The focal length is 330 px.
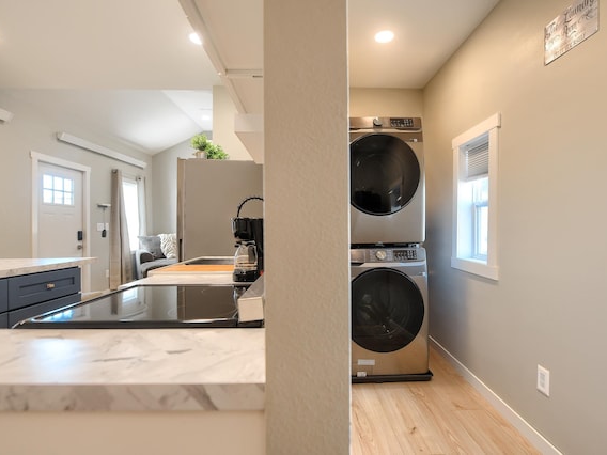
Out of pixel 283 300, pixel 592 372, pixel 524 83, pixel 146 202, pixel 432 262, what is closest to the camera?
pixel 283 300

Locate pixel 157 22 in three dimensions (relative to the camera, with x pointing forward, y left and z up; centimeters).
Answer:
(242, 104, 147)

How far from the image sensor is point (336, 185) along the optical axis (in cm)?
51

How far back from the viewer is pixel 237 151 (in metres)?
3.78

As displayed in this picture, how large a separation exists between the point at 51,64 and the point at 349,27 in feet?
8.69

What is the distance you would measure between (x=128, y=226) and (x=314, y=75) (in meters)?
6.66

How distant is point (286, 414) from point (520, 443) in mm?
1904

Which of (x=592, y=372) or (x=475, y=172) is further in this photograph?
(x=475, y=172)

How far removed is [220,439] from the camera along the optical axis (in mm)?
524

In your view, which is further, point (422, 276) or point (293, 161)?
point (422, 276)

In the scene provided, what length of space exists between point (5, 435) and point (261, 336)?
42 centimetres

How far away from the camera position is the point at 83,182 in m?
5.26

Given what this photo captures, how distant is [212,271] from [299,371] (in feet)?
4.32

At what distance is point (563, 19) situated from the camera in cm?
153

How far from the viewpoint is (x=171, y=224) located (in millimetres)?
7250

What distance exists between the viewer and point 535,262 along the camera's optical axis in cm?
174

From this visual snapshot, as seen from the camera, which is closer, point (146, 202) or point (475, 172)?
point (475, 172)

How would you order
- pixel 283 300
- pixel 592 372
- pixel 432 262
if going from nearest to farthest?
1. pixel 283 300
2. pixel 592 372
3. pixel 432 262

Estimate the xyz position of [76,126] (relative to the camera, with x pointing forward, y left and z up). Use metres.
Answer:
(5.04, 3.35, 1.49)

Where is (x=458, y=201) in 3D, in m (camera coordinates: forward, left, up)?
(2.62, -1.24, 0.21)

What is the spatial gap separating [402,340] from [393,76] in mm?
2337

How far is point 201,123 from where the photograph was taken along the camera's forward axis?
276 inches

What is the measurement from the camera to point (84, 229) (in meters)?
5.21
